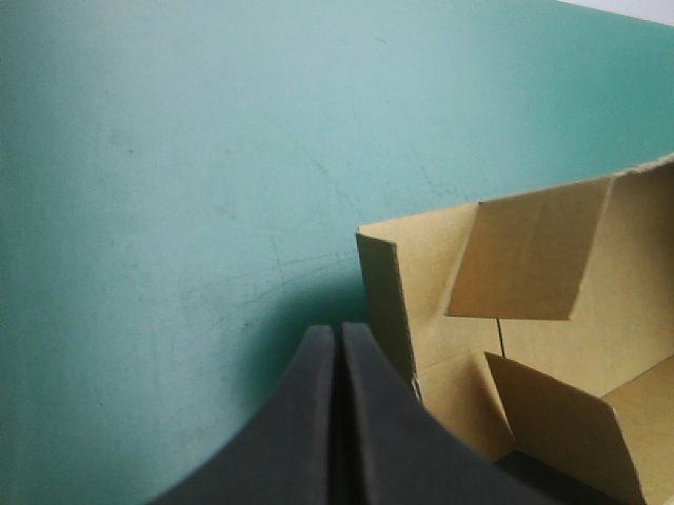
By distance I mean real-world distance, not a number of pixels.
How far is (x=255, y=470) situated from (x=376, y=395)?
0.086ft

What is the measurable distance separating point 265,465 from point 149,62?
0.388m

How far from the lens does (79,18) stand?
0.388 meters

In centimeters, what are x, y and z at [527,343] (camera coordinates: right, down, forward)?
(13.0, 7.9, 35.1)

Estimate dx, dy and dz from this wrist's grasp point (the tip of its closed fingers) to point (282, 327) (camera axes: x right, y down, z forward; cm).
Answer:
(-3.5, 3.7, 23.1)

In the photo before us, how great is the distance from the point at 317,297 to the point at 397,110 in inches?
8.17

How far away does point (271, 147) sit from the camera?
410mm

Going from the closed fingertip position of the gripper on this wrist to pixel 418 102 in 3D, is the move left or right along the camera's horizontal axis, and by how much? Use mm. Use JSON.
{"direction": "right", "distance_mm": 81}

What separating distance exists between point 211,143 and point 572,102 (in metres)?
0.435

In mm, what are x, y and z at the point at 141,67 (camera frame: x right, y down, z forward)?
(-143, -119, 393)

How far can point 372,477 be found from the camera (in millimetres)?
63

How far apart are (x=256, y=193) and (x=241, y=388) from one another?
0.462 feet

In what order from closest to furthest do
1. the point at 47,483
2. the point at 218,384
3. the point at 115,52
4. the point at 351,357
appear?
the point at 351,357 → the point at 47,483 → the point at 218,384 → the point at 115,52

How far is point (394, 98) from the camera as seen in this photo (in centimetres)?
49.0

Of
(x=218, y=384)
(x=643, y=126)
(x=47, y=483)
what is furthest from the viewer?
(x=643, y=126)

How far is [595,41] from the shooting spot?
2.255 feet

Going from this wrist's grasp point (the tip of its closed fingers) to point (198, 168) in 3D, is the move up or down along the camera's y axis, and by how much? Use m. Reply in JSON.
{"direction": "up", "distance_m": 0.073}

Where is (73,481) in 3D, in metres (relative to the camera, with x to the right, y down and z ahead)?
(-0.134, 0.132, 0.271)

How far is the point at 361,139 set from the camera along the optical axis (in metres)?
0.452

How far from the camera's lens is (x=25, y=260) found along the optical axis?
30.6 centimetres

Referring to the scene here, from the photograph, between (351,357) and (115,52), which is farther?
(115,52)

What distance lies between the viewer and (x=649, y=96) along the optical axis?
68.5 centimetres

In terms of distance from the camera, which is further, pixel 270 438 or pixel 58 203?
pixel 58 203

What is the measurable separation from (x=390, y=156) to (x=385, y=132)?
2.6cm

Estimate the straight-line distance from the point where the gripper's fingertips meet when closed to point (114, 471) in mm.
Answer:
222

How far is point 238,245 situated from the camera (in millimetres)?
364

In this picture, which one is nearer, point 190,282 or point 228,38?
point 190,282
